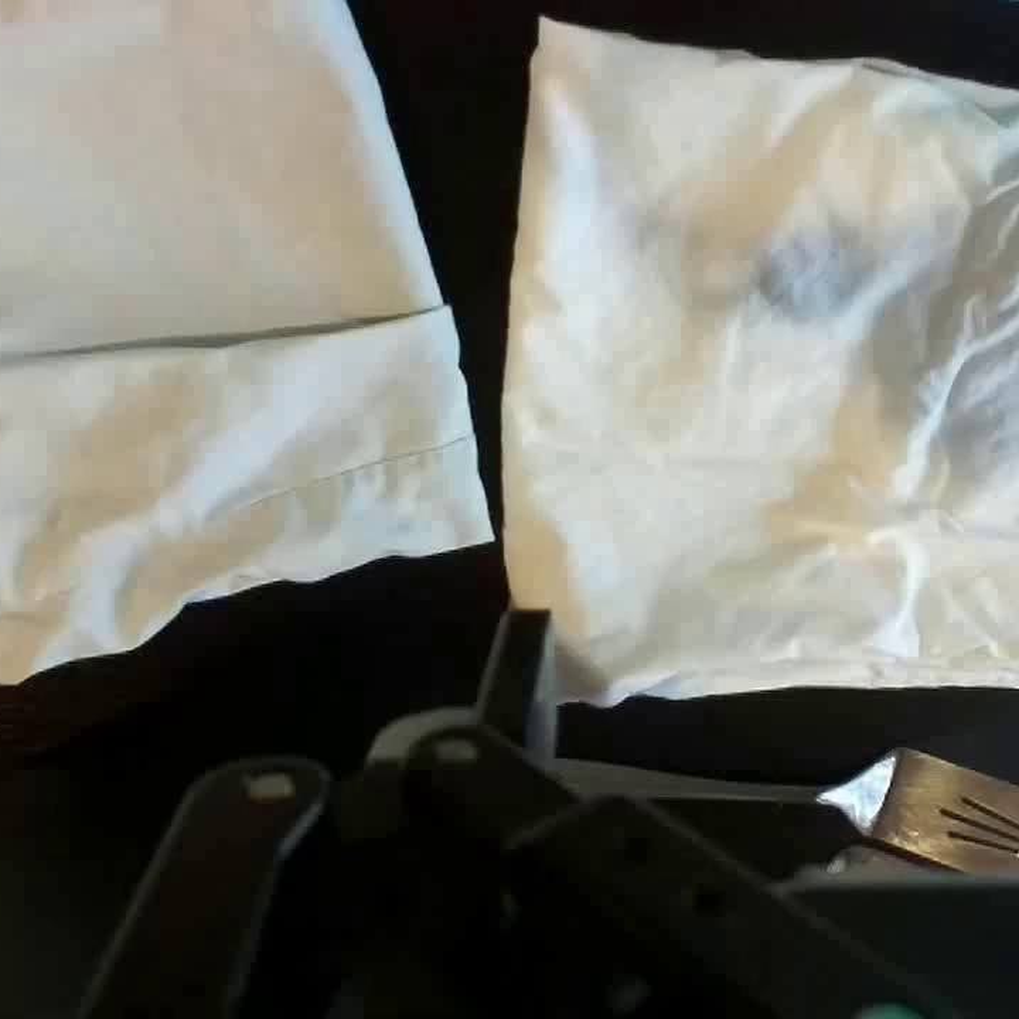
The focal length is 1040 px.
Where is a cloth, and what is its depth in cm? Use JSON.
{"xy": [947, 323], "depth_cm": 39.8}
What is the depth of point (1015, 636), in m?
0.457
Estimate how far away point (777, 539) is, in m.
0.423
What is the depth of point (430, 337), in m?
0.361
